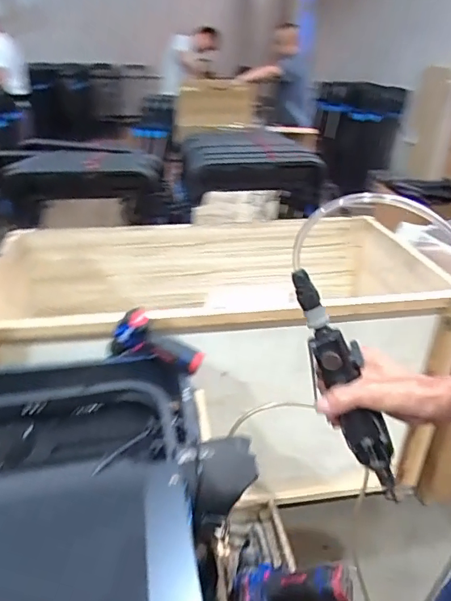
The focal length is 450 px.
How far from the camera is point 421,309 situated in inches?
45.63

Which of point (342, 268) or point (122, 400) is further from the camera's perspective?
point (342, 268)

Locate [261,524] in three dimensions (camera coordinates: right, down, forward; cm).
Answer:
(7.0, 43.9, 88.4)

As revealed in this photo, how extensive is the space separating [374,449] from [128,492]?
296 millimetres

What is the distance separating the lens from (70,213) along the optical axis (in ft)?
5.343

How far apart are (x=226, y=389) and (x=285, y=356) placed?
185 mm

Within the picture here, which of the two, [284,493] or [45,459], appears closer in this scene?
[45,459]

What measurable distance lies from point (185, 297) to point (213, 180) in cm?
45.1

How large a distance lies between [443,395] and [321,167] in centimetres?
131.2

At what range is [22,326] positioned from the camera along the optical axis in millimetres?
1023

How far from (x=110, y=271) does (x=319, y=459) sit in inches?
37.25

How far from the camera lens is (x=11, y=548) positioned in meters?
0.496

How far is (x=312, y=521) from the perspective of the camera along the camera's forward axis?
1.484 meters

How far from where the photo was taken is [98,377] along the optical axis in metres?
1.047

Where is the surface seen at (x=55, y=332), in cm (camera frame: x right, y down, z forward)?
(-38.4, 7.3, 102.6)

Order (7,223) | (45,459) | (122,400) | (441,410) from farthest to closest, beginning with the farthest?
(7,223) > (122,400) > (45,459) > (441,410)

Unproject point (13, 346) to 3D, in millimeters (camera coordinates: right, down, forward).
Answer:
(-469, 102, 1006)

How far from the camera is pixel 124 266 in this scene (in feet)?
5.262

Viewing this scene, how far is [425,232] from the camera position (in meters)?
1.541

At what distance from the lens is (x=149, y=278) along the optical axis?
64.92 inches

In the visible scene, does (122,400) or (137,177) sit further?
(137,177)

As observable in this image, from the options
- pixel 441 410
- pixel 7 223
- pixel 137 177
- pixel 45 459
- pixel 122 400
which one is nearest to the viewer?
pixel 441 410

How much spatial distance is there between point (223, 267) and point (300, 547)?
3.182ft
